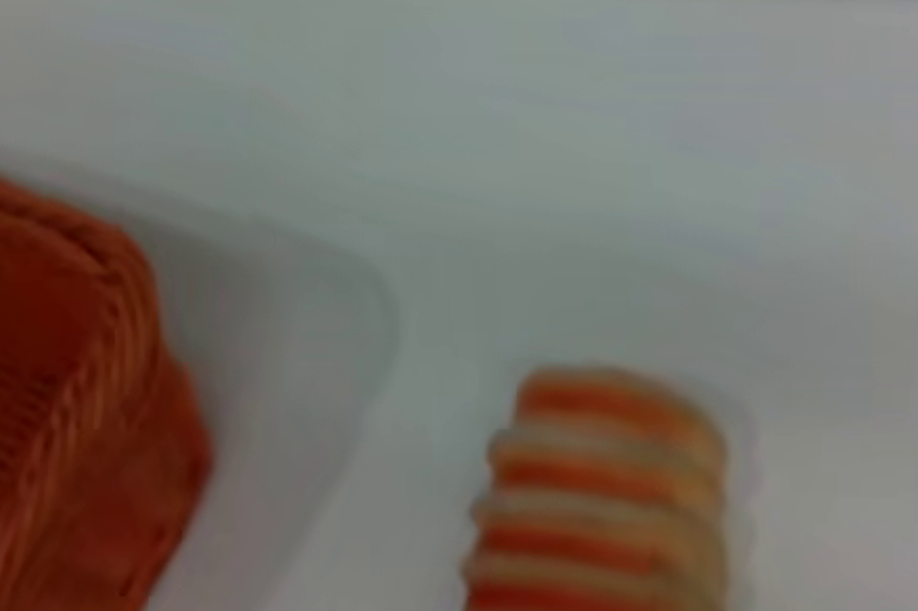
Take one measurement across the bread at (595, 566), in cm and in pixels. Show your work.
True size ≈ 6.3 cm
Edges: (465, 565), (726, 568)
Size in pixels = √((726 − 465)² + (568 − 565)²) = 261 px
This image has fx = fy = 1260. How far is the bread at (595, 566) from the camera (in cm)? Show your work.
Distance from the camera = focal length × true size ÷ size in pixels = 1260 × 6.3 ÷ 261 = 30.4 cm
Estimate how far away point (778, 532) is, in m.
0.313
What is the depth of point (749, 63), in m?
0.383
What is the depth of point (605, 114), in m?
0.399
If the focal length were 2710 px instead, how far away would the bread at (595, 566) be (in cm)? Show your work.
Distance from the camera = focal length × true size ÷ size in pixels = 2710 × 6.3 ÷ 261 = 65.4 cm
